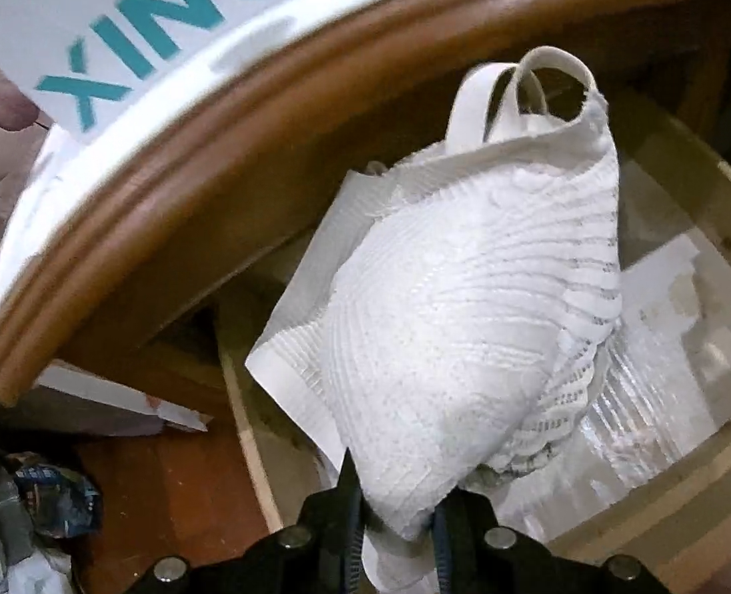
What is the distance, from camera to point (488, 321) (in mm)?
92

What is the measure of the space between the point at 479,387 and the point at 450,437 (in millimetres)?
13

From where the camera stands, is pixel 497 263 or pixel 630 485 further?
pixel 630 485

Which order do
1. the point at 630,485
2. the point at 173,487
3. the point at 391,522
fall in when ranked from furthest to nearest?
1. the point at 173,487
2. the point at 630,485
3. the point at 391,522

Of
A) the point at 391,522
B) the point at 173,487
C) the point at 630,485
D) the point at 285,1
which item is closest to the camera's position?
the point at 391,522

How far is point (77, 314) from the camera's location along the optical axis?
0.126 metres

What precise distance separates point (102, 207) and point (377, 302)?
0.095 m

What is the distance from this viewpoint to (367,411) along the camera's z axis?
0.097 m

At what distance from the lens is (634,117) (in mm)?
246

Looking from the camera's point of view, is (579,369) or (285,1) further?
(285,1)

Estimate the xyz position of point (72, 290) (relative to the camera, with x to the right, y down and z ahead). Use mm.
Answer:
(-103, -6, 117)

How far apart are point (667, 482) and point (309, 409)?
0.178 meters

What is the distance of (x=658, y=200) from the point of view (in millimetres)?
250

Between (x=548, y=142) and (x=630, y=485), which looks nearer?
(x=548, y=142)

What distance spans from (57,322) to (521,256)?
158 millimetres

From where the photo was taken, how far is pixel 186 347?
251 millimetres

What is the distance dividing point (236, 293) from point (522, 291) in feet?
0.858

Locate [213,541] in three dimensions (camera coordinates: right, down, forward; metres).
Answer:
(-0.258, 0.389, 0.550)

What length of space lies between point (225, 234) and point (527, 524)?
0.728 feet

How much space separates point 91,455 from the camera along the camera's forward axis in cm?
77.3

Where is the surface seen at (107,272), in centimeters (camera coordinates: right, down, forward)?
(-8.9, -1.1, 12.1)

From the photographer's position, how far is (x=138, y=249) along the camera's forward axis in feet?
0.401

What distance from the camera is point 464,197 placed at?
102 mm
